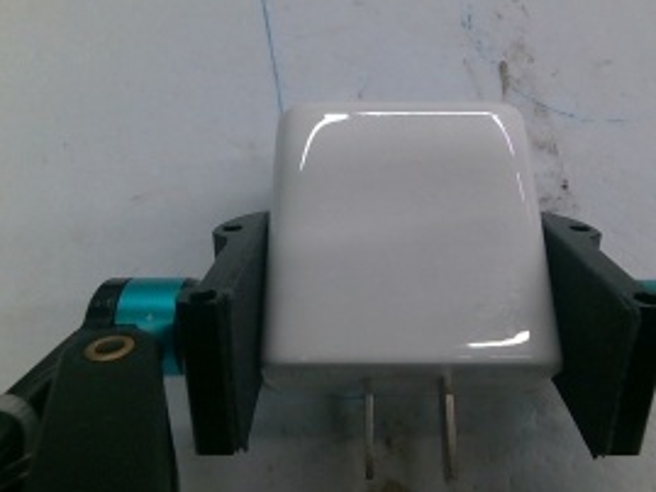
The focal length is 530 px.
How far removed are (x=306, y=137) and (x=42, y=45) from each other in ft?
0.343

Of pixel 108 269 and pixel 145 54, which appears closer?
pixel 108 269

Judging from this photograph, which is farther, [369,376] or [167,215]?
[167,215]

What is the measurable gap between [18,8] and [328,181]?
130 mm

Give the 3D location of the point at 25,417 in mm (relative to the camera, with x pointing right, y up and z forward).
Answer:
(-37, -21, 66)

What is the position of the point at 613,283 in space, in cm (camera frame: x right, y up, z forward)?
(3.9, -0.5, 7.0)

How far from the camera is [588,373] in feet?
0.241

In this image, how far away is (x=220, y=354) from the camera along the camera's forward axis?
0.070 metres

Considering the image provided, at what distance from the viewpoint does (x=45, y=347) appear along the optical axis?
11.5cm

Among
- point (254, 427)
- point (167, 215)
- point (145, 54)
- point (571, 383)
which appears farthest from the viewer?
point (145, 54)

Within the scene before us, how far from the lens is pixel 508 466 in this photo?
97 mm

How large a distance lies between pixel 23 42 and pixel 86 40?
18mm

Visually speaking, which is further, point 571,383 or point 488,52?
point 488,52

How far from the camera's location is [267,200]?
4.92 inches

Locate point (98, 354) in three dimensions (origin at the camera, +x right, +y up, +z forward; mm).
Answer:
(-29, -14, 68)

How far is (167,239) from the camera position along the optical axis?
123 millimetres

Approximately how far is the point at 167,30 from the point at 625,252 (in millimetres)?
132

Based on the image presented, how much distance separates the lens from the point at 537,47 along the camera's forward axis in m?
0.138

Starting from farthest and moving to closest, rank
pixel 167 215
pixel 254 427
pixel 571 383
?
pixel 167 215 > pixel 254 427 > pixel 571 383

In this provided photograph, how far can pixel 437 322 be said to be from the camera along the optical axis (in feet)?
0.252

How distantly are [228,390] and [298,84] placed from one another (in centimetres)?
9.2

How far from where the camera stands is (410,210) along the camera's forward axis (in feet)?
0.274

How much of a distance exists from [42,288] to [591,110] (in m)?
0.136
